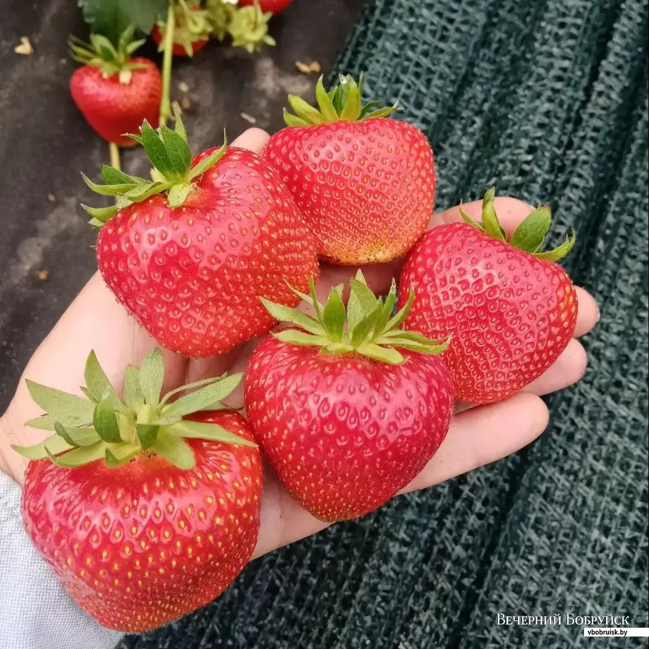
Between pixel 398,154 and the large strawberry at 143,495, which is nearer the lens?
large strawberry at 143,495

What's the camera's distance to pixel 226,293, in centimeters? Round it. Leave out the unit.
29

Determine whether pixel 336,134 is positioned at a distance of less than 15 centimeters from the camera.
no

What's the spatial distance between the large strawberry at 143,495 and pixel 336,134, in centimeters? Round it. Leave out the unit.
13

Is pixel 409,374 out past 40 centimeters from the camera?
no

